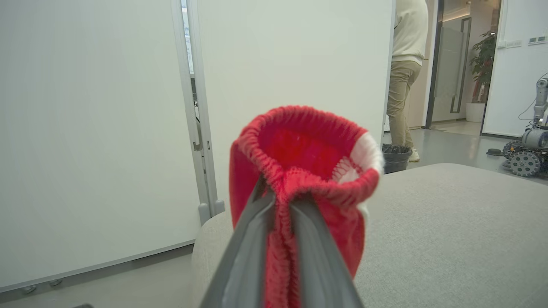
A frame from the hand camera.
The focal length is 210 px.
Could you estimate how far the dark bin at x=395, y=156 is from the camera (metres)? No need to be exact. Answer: 1.27
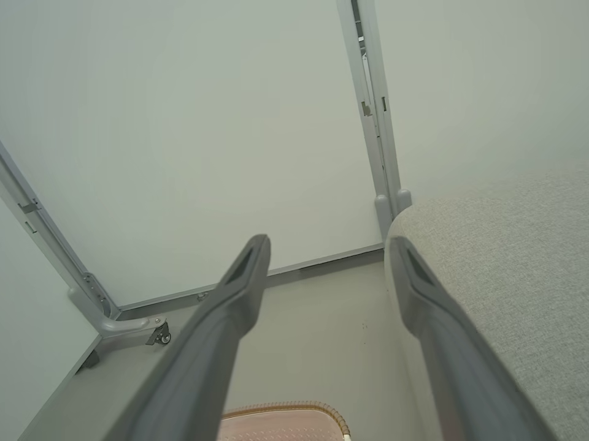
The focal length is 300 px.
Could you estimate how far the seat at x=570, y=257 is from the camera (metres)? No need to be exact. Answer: 0.28
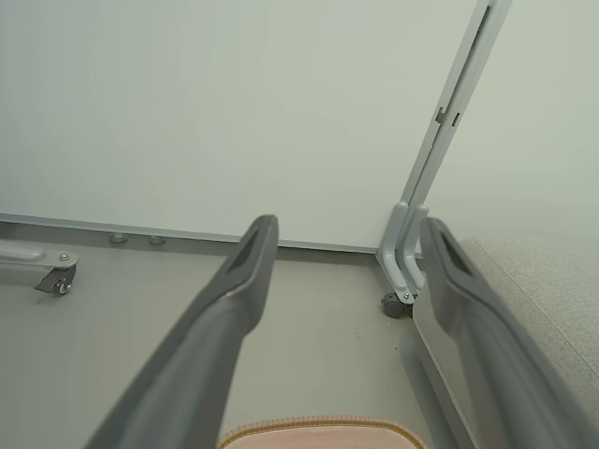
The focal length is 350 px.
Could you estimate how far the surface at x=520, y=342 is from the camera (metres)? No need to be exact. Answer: 0.06
